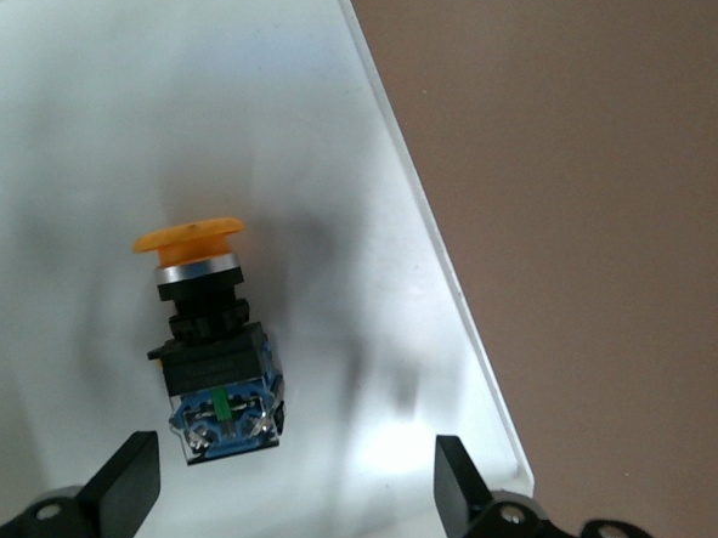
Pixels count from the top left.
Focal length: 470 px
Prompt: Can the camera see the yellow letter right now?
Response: No

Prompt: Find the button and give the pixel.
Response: (x=209, y=347)

